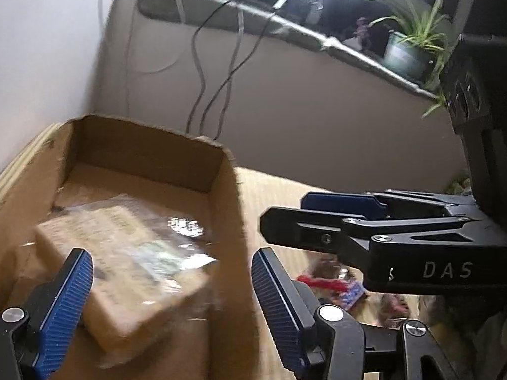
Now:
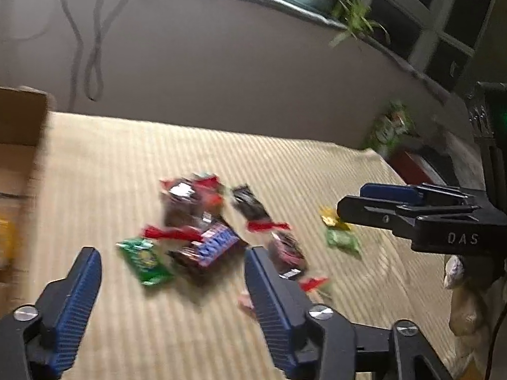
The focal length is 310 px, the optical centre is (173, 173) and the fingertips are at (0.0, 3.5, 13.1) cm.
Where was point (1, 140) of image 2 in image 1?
[166, 180]
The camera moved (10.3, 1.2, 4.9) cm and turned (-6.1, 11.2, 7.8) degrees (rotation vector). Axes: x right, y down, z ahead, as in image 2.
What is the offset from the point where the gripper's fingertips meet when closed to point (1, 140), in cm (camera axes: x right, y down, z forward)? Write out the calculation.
Match in image 1: (166, 180)
Lens distortion: too large to triangulate
Estimated depth ≈ 28.4 cm
Right of the camera ≈ -17.9 cm
Down from the camera ≈ -3.4 cm
From the fingertips = (right, down, depth) - fingertips = (-17.9, -3.4, 28.4) - (0.0, 3.5, 13.1) = (-17.9, -6.9, 15.3) cm
Would the fingertips close on that exact spot? no
